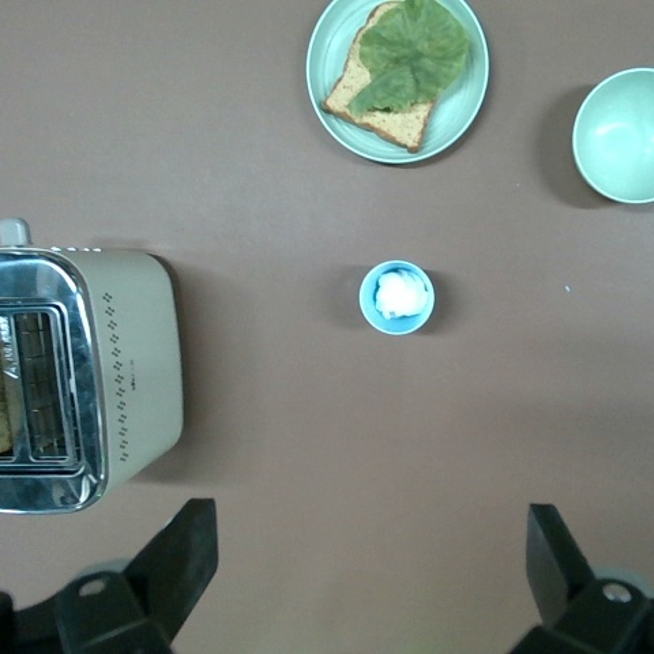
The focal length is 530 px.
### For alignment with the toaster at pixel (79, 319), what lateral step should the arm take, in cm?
28.2 cm to the left.

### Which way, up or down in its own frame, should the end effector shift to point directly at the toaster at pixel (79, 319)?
Up.

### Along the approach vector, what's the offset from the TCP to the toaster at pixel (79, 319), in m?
0.309 m.

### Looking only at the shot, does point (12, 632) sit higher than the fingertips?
No.

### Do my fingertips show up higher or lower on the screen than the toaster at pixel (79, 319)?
Lower.

